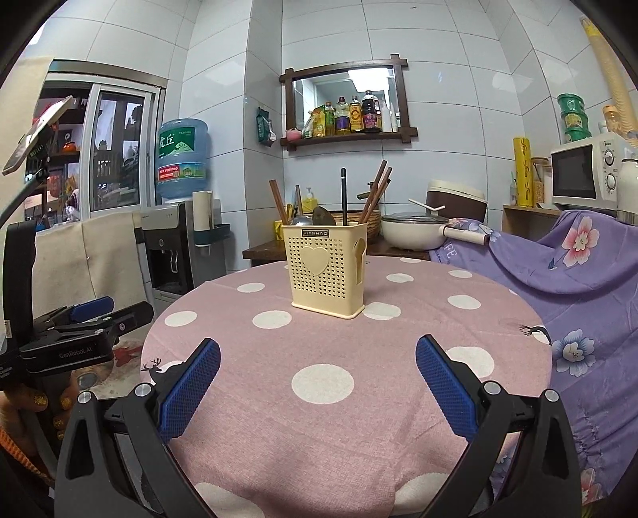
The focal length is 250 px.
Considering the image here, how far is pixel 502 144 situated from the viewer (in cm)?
95.1

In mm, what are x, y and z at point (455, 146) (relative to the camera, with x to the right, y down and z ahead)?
(744, -667, 1059)

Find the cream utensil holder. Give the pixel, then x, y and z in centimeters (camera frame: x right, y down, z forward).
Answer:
(327, 271), at (1.5, 0.5, 40.5)

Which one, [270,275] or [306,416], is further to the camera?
[270,275]

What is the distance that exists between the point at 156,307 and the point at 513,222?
1994 millimetres

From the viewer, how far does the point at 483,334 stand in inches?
11.99

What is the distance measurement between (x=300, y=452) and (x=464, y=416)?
6.28 inches

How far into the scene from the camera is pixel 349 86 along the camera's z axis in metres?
1.151

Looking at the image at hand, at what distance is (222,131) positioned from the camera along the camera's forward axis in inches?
40.55

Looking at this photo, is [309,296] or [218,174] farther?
[218,174]

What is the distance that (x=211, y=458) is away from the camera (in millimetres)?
146

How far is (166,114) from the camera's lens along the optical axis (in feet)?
3.295

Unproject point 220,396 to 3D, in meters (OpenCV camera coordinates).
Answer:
(-0.109, 0.142, 0.231)

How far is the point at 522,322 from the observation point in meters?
0.310

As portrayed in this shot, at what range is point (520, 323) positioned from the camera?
30.9 centimetres

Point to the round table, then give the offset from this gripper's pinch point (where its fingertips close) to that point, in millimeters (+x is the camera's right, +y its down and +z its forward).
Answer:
[347,422], offset (25, 108, 67)

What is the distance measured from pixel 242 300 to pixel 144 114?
1.259 meters

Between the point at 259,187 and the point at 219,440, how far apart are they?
1191mm

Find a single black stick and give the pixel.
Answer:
(343, 195)

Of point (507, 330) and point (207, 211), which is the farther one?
point (207, 211)
